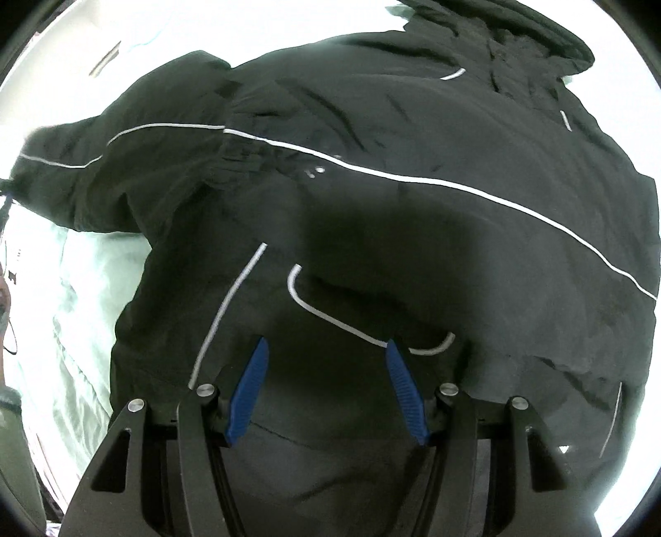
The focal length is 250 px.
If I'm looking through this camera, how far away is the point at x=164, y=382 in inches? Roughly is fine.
6 inches
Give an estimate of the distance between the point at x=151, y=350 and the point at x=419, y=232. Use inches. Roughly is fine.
8 inches
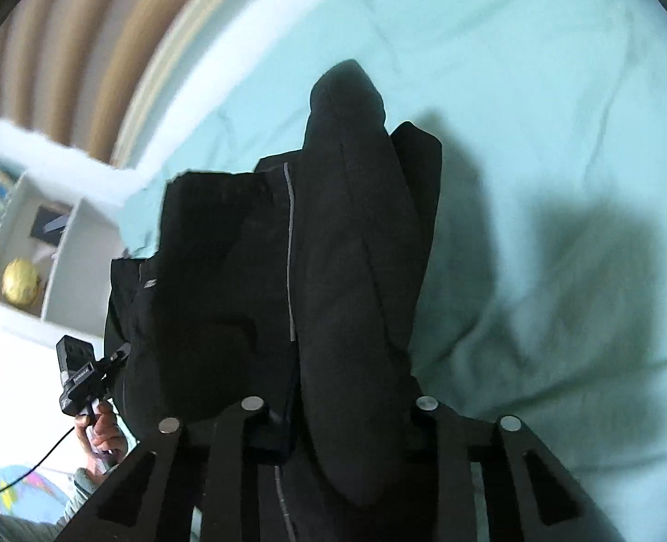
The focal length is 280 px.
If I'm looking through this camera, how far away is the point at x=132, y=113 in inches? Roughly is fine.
21 inches
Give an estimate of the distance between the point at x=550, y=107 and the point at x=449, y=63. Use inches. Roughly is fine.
4 inches
